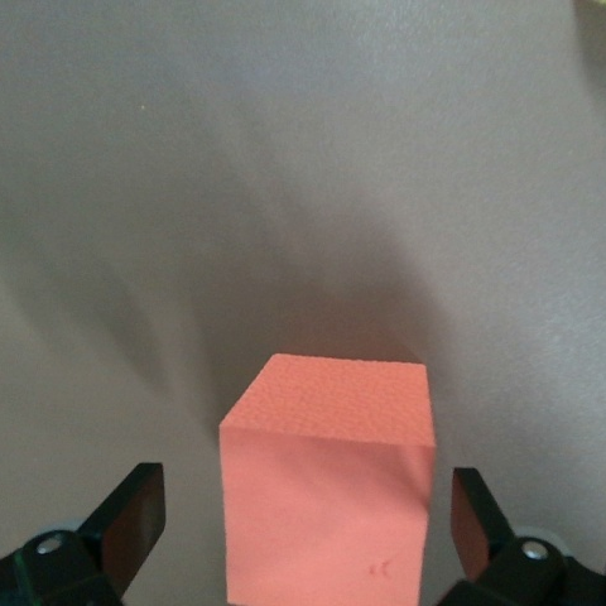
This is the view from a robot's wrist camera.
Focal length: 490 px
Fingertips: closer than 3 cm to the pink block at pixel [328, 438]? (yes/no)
no
